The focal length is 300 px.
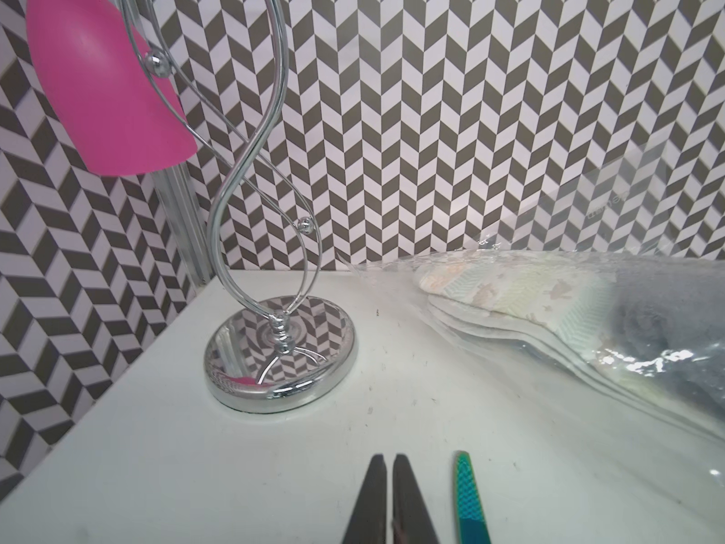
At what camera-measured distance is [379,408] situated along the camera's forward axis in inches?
10.69

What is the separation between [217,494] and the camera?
213 millimetres

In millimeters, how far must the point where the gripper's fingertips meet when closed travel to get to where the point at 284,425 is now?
192

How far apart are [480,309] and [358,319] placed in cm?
14.5

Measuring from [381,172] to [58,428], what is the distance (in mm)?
444

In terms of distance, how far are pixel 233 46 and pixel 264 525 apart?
0.44 m

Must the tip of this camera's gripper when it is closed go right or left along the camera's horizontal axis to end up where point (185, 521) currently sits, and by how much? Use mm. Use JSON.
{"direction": "left", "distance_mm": 119}

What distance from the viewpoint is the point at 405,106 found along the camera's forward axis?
0.39 meters

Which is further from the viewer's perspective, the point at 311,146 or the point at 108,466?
the point at 311,146

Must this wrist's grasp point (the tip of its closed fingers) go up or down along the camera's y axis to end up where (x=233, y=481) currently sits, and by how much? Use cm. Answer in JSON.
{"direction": "down", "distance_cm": 9.2}

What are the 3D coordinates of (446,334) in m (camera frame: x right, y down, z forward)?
(0.097, 0.067, 0.349)

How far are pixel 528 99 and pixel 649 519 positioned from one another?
397 millimetres

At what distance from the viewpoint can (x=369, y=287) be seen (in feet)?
1.46

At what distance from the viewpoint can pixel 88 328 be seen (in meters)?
0.33

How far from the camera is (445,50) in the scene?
358mm

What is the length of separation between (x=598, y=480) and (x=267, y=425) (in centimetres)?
25.6

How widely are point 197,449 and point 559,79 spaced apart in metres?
0.53

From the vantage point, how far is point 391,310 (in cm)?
39.6

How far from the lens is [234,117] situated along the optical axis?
39.3cm

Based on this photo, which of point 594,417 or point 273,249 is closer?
point 594,417

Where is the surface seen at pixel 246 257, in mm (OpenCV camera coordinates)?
(-184, -21, 483)

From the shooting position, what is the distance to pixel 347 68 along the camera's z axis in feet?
1.20

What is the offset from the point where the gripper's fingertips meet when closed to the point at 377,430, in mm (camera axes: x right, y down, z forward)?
(13, 72, 158)

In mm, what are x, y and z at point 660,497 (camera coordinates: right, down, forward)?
(204, 145, 204)

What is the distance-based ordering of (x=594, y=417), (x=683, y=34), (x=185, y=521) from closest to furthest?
1. (x=185, y=521)
2. (x=594, y=417)
3. (x=683, y=34)

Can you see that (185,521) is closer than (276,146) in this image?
Yes

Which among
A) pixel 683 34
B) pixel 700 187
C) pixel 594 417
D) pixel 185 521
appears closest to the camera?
pixel 185 521
